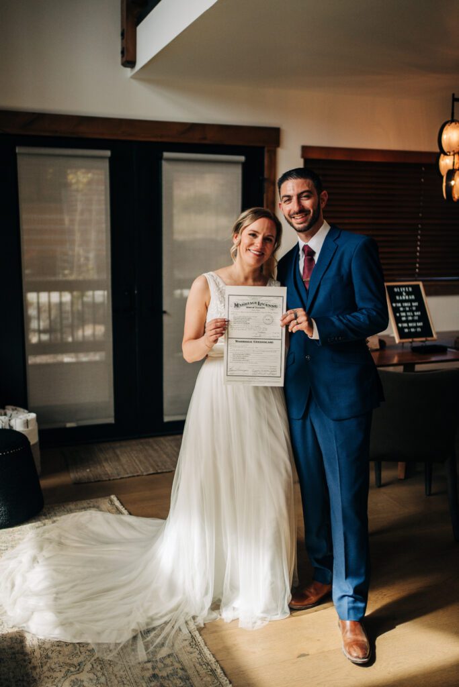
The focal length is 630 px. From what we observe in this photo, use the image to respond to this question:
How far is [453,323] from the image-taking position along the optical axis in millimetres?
5738

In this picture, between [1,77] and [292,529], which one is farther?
[1,77]

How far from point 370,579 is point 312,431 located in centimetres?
88

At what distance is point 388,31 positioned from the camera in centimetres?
341

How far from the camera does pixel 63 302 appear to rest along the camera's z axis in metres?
4.54

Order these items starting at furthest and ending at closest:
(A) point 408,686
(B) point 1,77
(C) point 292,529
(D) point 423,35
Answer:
(B) point 1,77
(D) point 423,35
(C) point 292,529
(A) point 408,686

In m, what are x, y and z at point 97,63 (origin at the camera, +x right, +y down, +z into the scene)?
(-0.92, -1.95, 4.37)

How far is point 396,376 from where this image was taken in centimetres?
324

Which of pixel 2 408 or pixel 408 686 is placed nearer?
pixel 408 686

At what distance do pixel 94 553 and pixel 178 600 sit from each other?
57cm

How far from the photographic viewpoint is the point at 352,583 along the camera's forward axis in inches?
94.0

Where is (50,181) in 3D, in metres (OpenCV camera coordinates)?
(-1.25, -1.13, 4.39)

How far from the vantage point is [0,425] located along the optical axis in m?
4.01

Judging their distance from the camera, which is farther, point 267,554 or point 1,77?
point 1,77

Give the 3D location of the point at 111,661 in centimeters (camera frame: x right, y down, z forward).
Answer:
(-42, 115, 226)

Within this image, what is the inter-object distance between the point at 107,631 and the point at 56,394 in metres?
2.49

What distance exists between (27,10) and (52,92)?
1.75ft

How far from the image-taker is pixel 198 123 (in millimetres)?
4664

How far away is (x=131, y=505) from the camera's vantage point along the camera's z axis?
11.9ft

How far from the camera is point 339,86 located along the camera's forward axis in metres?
4.76

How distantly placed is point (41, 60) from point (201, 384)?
2882mm

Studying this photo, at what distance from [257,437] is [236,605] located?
2.25ft

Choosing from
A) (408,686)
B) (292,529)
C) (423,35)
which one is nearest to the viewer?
(408,686)
